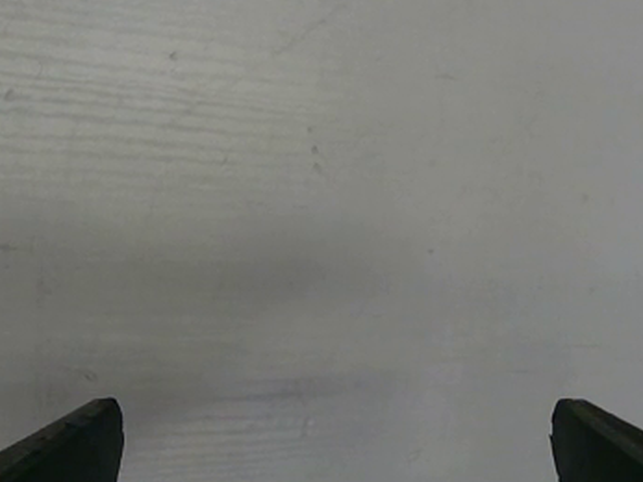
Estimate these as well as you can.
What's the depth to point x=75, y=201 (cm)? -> Roughly 17.6 centimeters.
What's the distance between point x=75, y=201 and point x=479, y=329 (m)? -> Just about 0.125 meters.
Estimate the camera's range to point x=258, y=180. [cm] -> The camera is 19.4 centimeters from point x=258, y=180.
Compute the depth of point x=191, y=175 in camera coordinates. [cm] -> I'd estimate 18.7 centimeters.
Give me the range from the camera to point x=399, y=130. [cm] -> Approximately 21.0 centimeters.
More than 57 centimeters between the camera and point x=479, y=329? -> No.
